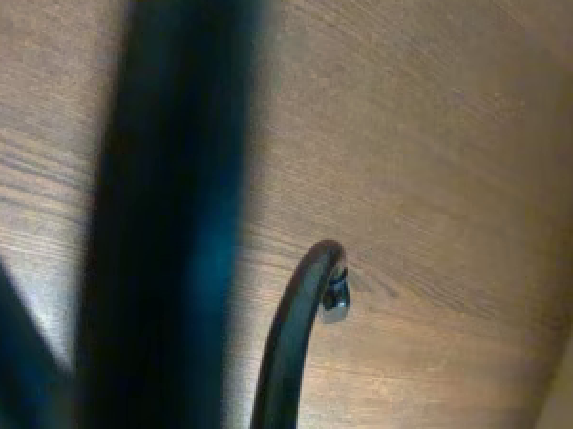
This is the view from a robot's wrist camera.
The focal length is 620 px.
Question: Is the gap between the camera and pixel (339, 117) smaller than 0.31 meters? (yes/no)
Answer: No.

Question: Is the gap between the camera and pixel (428, 279) smaller than 0.8 meters? (yes/no)
Answer: Yes.

Question: Is the gap between the camera and pixel (495, 21) smaller than 1 meter? (yes/no)
Answer: Yes.

Question: Is the gap between the camera and pixel (510, 414) smaller than 0.3 meters? (yes/no)
Answer: No.

Question: Is the gap between the camera and pixel (552, 56) smaller than 1 meter? (yes/no)
Answer: Yes.

Question: Is the gap between the camera and pixel (531, 286) smaller than 0.3 meters? (yes/no)
Answer: No.

Question: Tell me how far into the scene pixel (432, 304) sits, measured from the camera. Round it.
Answer: Roughly 0.60 meters.

Question: how far apart pixel (432, 304) and pixel (531, 286)
Round it.
Answer: Roughly 0.18 meters.

